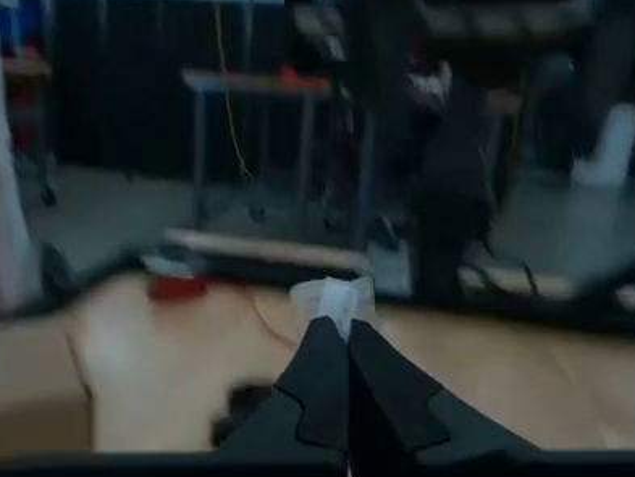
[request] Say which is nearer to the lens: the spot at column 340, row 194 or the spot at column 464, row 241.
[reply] Should be the spot at column 464, row 241.
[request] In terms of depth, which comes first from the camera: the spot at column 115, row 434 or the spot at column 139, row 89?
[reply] The spot at column 115, row 434, by the look of it.
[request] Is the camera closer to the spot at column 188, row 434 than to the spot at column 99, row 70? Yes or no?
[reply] Yes
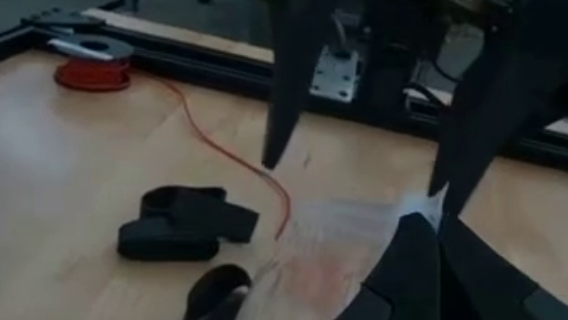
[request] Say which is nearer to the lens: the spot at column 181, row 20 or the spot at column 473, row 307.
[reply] Should be the spot at column 473, row 307.
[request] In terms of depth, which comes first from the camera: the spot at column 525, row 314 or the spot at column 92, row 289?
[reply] The spot at column 525, row 314, by the look of it.
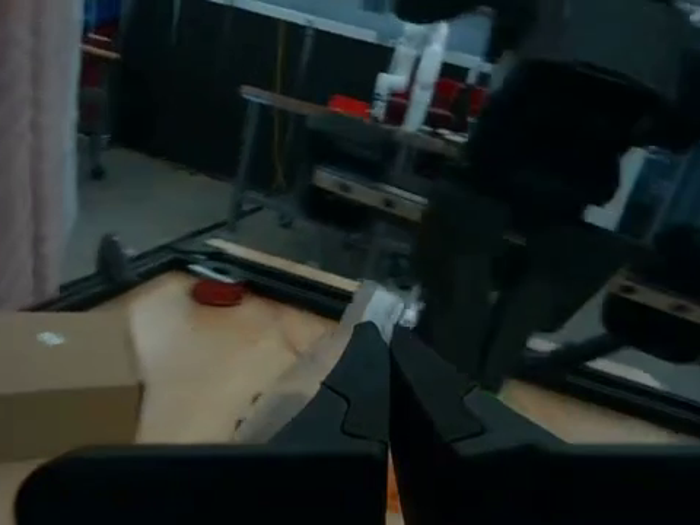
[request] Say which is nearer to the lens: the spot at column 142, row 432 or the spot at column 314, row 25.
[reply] Should be the spot at column 142, row 432.
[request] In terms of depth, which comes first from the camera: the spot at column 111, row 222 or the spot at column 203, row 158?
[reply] The spot at column 111, row 222, by the look of it.
